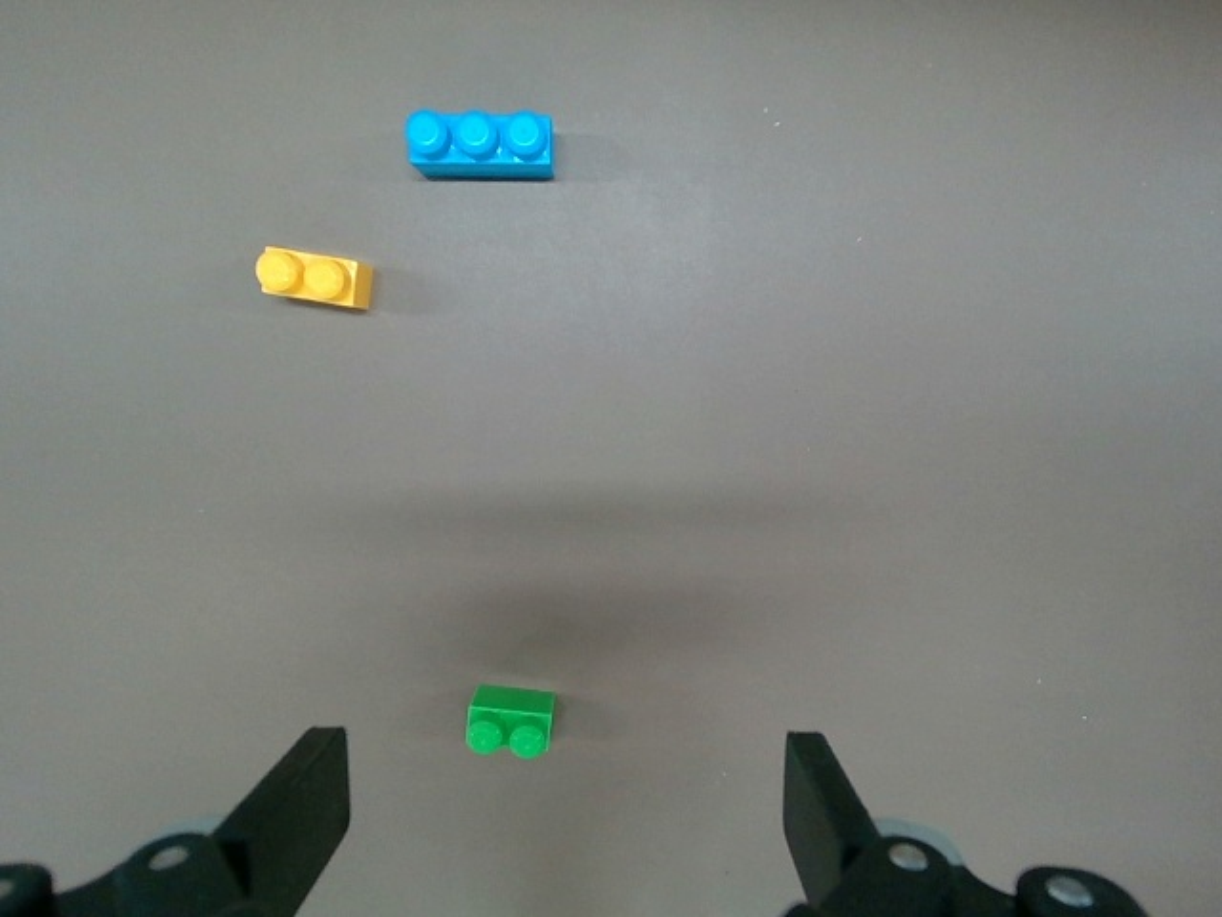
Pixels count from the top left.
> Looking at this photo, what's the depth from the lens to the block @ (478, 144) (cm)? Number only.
47.0
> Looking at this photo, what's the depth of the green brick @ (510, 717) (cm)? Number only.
56.0
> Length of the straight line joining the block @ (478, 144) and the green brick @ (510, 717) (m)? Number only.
0.406
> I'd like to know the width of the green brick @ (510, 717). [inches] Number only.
1.7
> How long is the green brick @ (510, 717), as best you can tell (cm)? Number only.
6.2
